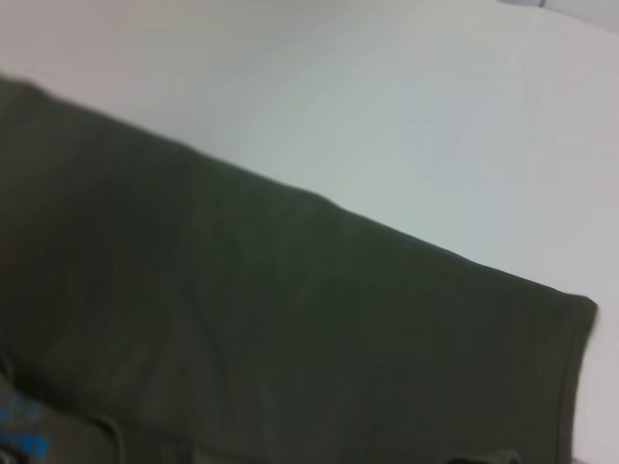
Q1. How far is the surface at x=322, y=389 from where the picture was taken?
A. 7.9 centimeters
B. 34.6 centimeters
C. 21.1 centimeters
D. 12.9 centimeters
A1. B.

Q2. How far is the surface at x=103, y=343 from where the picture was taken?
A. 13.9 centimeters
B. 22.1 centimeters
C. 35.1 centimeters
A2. C.

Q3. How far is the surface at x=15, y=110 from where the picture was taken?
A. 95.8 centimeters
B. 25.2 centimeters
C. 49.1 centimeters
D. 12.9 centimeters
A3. C.

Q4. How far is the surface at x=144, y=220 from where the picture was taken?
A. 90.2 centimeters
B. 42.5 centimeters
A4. B.

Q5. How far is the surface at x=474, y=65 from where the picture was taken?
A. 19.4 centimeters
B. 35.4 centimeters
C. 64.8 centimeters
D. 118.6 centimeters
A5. C.

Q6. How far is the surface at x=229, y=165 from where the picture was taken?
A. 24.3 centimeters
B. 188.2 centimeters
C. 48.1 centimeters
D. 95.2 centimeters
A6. C.

